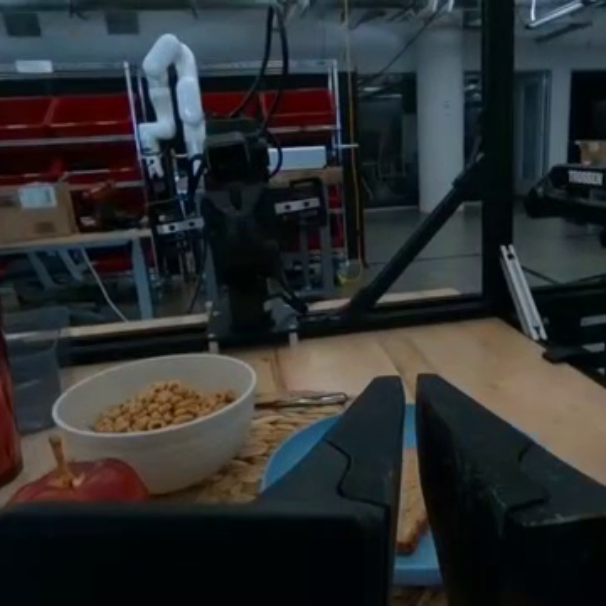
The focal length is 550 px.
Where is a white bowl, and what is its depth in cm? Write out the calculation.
Position in the image: (179, 453)
Edge pixels: (62, 430), (252, 418)
Span in the image = √((252 - 62)² + (430 - 418)²) = 190 px
Actual span ≈ 12.6 cm
Depth = focal length × actual span / span in the image = 550 × 12.6 / 190 = 36.5 cm
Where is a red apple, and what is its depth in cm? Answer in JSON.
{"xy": [88, 480], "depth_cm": 28.6}
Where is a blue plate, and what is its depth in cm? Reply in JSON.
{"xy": [418, 564], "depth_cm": 31.1}
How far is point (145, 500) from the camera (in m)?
0.306
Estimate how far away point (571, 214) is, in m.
0.899
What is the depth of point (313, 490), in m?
0.061
